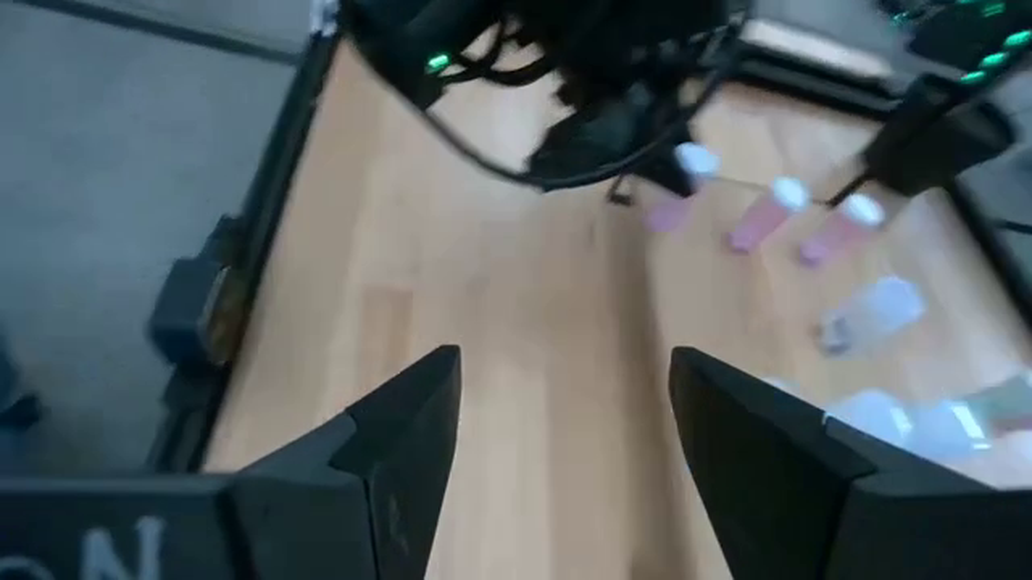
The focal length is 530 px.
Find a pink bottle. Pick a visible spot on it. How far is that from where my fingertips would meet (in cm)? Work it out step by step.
Where the fingertips would meet: pixel (562, 381), depth ≈ 10.9 cm
Pink bottle: pixel (786, 200), depth ≈ 36.4 cm
Ahead = object depth - fingertip depth = 36.4 - 10.9 = 25.5 cm
Right of the fingertips ≈ 18.0 cm
Down from the fingertips ≈ -8.2 cm
Total distance = √(ahead² + right² + down²) = √(25.5² + 18.0² + (-8.2)²) = 32.3 cm
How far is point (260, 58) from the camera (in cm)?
155.0
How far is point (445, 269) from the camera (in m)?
0.381
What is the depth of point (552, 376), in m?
0.357
